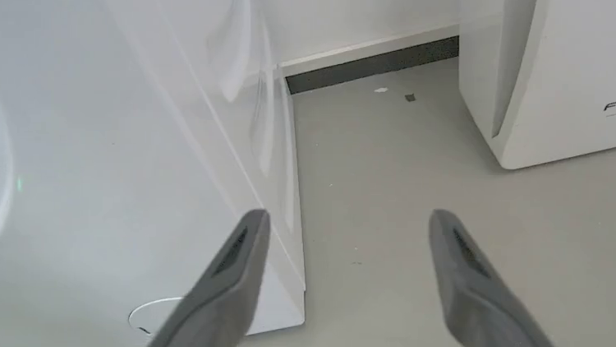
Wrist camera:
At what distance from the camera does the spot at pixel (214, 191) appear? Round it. 29 centimetres.
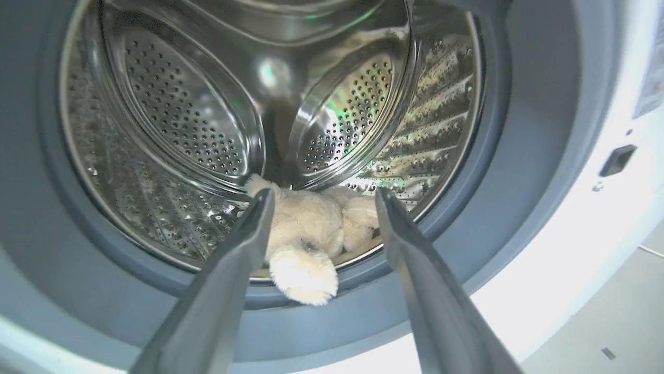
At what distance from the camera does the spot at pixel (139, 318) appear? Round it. 16 centimetres.
